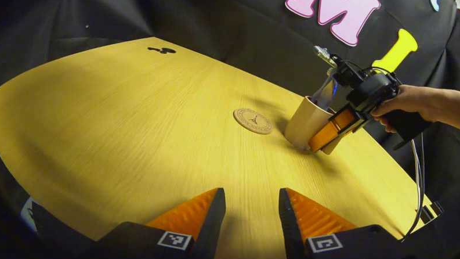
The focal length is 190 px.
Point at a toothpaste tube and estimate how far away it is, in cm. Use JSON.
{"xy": [325, 93], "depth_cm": 38.3}
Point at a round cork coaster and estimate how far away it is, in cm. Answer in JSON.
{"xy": [253, 120], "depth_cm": 39.1}
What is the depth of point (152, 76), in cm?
36.0
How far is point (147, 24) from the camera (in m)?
0.578
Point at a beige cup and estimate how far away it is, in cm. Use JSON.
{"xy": [304, 123], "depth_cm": 36.7}
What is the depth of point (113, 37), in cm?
51.9
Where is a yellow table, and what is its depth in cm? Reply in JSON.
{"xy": [118, 139], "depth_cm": 17.5}
